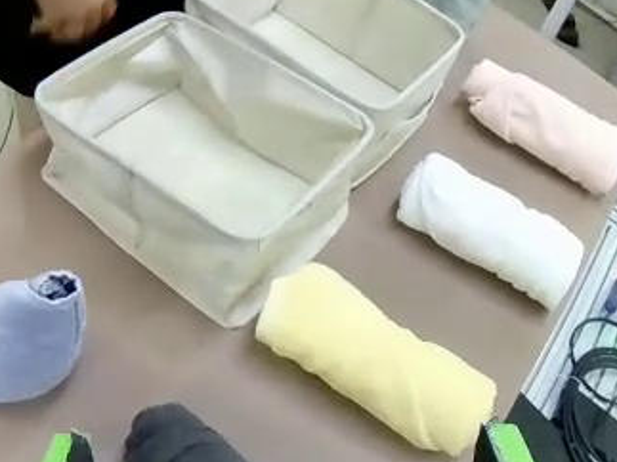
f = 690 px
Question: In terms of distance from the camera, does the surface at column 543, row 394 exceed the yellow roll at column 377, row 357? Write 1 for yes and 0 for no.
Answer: 1

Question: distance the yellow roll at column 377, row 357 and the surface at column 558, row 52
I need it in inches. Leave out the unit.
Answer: 30

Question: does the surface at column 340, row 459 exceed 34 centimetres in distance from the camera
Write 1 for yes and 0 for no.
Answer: 1

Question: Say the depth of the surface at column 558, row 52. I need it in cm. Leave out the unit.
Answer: 110

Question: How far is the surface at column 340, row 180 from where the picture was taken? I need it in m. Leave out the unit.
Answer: 0.67

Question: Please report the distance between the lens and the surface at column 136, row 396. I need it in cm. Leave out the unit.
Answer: 59

